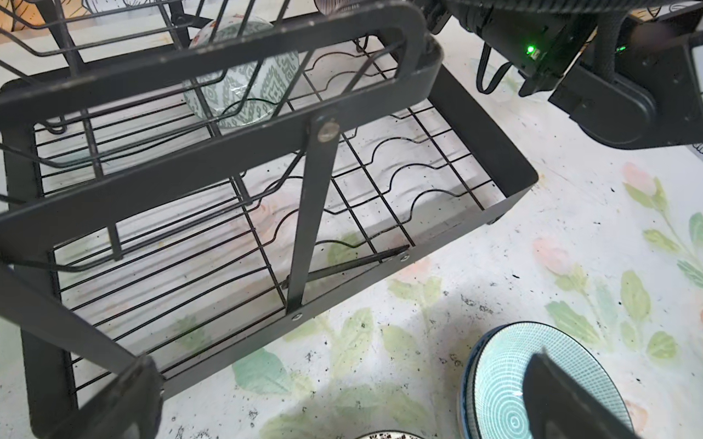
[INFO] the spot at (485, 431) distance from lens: 29 centimeters
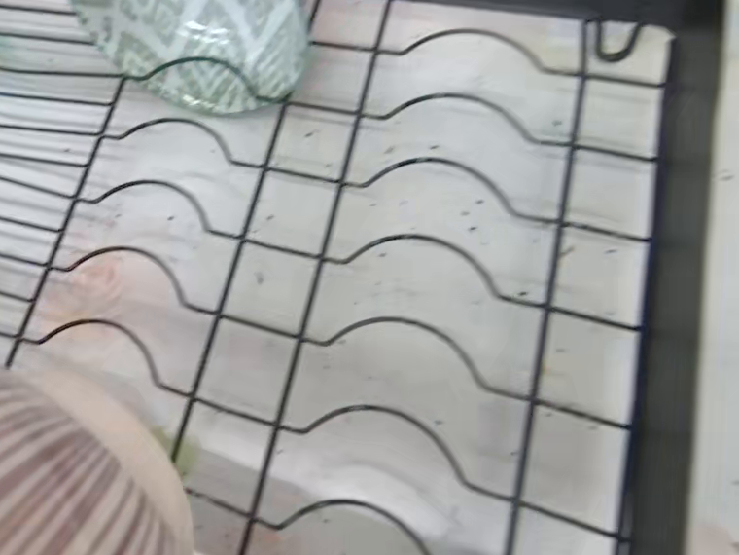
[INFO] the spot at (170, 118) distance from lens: 32 centimeters
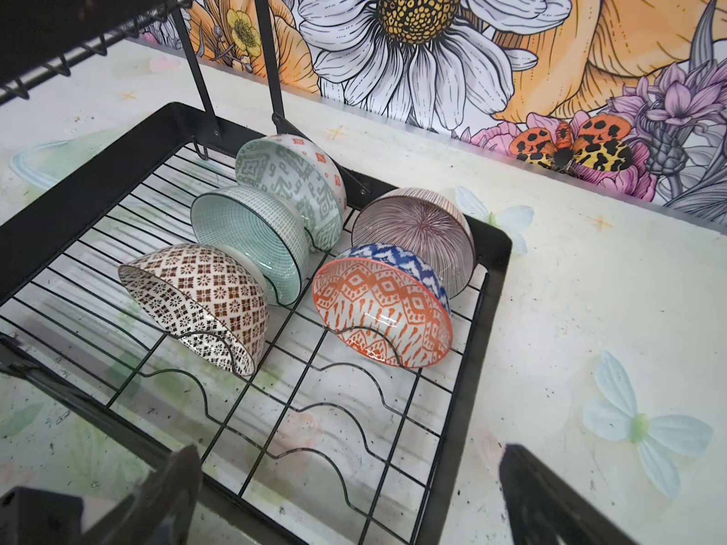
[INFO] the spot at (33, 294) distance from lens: 30 centimeters
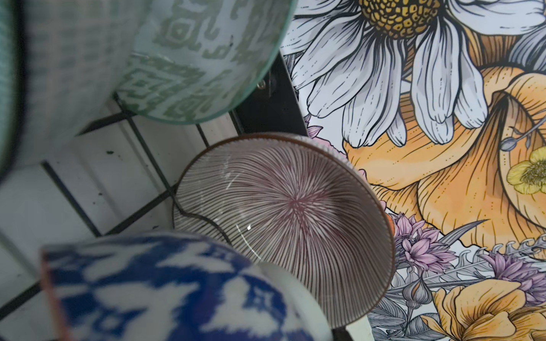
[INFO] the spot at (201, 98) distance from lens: 11 centimeters
